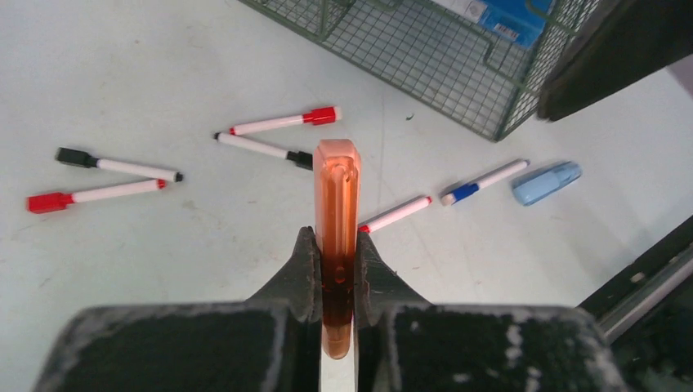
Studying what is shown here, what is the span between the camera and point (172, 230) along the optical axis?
30.9 cm

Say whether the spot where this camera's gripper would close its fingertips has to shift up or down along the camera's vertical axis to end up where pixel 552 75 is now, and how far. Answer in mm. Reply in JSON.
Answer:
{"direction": "up", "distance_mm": 56}

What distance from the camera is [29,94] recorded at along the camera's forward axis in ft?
1.071

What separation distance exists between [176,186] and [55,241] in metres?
0.104

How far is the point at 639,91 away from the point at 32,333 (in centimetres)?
68.2

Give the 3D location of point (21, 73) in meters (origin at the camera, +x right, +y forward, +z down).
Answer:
(-0.311, 0.332, -0.118)

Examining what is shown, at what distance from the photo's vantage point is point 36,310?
275mm

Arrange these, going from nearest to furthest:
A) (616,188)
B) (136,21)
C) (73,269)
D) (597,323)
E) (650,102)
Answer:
(73,269) < (597,323) < (136,21) < (616,188) < (650,102)

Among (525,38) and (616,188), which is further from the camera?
(616,188)

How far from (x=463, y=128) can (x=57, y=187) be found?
1.301ft

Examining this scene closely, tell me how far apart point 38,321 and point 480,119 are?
447 millimetres

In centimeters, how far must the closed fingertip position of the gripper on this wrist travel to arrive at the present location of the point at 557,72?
9.7

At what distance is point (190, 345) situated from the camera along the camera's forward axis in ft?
0.103

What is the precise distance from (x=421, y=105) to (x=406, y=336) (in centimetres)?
38.0

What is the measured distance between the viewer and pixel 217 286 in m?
0.300

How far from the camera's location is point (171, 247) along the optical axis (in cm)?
30.4

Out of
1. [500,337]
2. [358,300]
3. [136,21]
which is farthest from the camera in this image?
[136,21]

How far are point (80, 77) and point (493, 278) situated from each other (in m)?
0.446

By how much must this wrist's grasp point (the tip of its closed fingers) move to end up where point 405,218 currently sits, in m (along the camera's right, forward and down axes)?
(0.058, 0.195, 0.003)

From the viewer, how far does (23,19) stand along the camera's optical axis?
34.8cm

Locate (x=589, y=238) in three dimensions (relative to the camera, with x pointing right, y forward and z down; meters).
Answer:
(0.255, 0.368, 0.043)

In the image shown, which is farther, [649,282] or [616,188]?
[616,188]

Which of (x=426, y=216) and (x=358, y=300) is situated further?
(x=426, y=216)

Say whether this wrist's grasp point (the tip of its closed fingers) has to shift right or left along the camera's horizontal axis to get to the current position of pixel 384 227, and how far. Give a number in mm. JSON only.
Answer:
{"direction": "right", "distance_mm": 36}

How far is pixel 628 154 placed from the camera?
0.409 meters

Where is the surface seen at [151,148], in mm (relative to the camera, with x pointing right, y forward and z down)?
(-185, 328, -46)

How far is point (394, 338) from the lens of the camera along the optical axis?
3.2 centimetres
